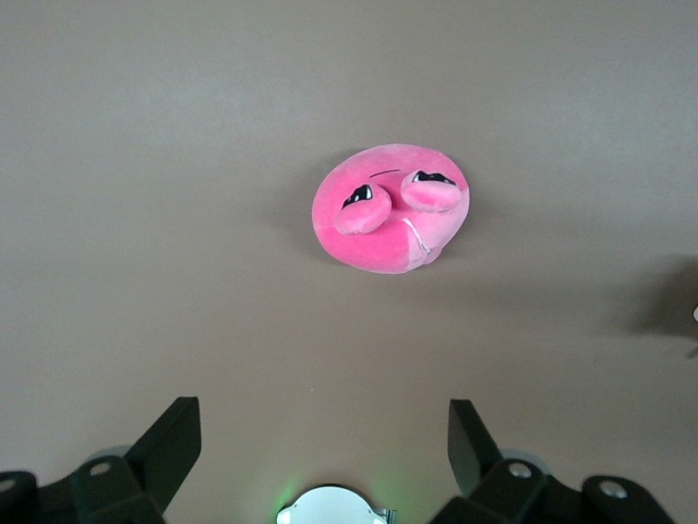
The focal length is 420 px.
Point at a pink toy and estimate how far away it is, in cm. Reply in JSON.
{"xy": [393, 207], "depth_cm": 43.1}
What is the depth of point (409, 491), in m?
0.674
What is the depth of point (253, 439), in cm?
66.3
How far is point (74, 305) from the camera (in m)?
0.624
